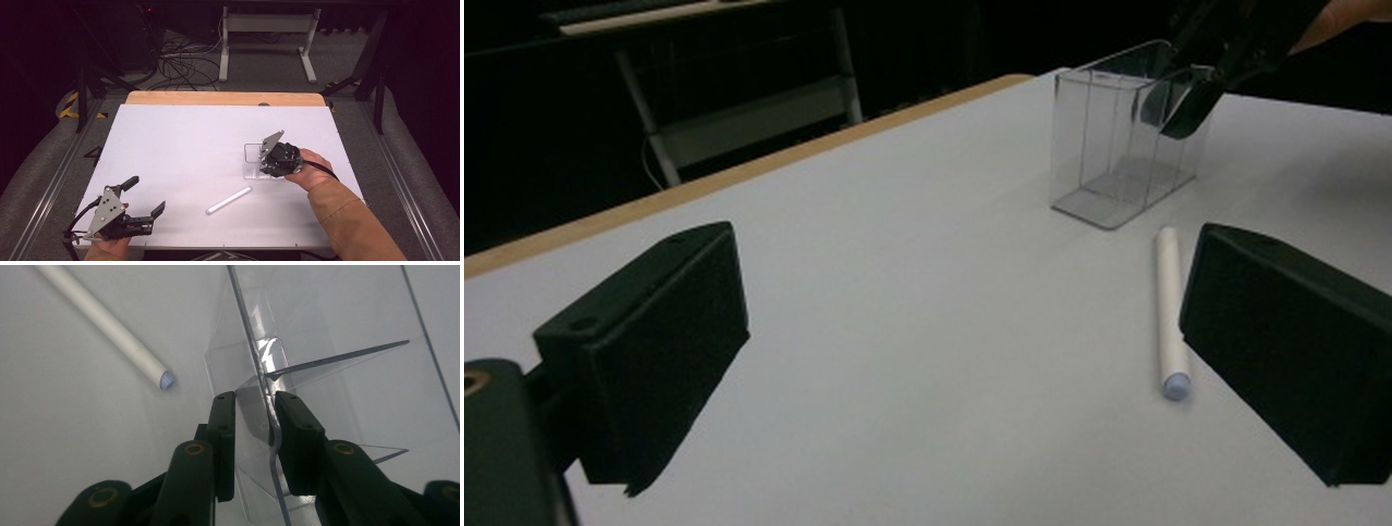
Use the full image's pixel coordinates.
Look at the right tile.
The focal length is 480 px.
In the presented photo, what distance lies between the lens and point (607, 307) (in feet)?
0.209

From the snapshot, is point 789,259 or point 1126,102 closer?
point 1126,102

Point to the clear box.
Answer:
(1121, 140)

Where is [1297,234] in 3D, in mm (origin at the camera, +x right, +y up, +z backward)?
(250, 19, -319)

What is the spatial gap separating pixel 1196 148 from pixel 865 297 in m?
0.285

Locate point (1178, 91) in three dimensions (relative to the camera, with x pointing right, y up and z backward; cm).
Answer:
(17.0, 11.7, -32.0)

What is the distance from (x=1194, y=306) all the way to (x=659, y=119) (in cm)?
212.0

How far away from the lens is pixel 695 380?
77mm

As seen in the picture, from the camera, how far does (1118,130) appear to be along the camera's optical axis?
0.998 ft

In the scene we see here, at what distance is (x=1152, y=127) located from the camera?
320 millimetres

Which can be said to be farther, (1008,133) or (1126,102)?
(1008,133)

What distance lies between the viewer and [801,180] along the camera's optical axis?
476mm

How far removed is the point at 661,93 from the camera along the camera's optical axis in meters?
1.848

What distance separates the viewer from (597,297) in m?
0.066

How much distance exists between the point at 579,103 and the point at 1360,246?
1889 millimetres

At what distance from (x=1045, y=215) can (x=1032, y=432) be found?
0.201 metres

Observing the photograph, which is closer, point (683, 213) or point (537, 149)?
point (683, 213)

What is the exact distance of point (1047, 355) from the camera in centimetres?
25.6
